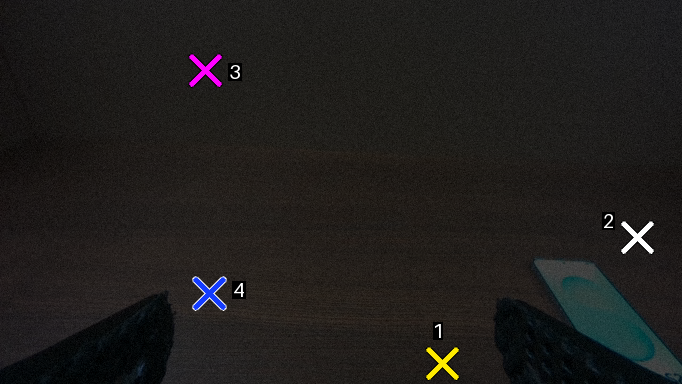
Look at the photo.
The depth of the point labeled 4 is 325 millimeters.
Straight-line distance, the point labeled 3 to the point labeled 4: 401 millimeters.
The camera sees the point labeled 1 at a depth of 274 millimeters.
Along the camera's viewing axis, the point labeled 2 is 438 millimeters out.
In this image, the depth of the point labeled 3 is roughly 572 millimeters.
